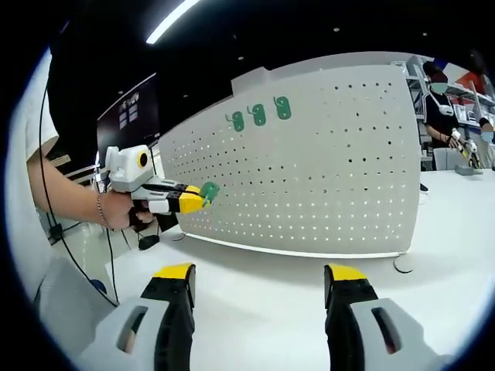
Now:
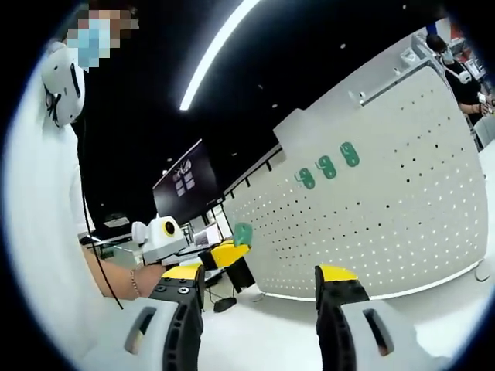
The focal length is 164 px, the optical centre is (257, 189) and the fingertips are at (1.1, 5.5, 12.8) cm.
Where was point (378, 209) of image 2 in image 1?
[310, 173]
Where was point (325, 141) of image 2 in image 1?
[264, 92]
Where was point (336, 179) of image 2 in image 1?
[264, 127]
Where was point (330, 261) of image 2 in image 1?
[257, 216]
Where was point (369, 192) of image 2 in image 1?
[298, 153]
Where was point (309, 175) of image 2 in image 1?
[241, 118]
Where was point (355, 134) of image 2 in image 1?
[294, 92]
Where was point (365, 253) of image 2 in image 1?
[292, 216]
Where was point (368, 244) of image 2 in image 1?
[297, 207]
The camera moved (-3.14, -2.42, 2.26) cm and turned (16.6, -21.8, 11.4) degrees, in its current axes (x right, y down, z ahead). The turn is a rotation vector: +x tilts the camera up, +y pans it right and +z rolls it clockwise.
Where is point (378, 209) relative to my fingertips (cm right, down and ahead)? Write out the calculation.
In image 1: (310, 173)
Lens distortion: too large to triangulate
Depth ≈ 22.5 cm
Right of the camera ≈ 21.0 cm
Down from the camera ≈ 3.3 cm
Offset = (right, down, depth) - fingertips = (21.0, 3.3, 22.5) - (1.1, 5.5, 12.8) = (19.9, -2.2, 9.7) cm
Between the fingers? no
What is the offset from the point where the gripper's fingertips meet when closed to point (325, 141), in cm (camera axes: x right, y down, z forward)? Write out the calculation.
In image 1: (264, 92)
Lens distortion: too large to triangulate
Depth ≈ 27.9 cm
Right of the camera ≈ 12.7 cm
Down from the camera ≈ -9.0 cm
Offset = (right, down, depth) - fingertips = (12.7, -9.0, 27.9) - (1.1, 5.5, 12.8) = (11.6, -14.5, 15.1) cm
Between the fingers? no
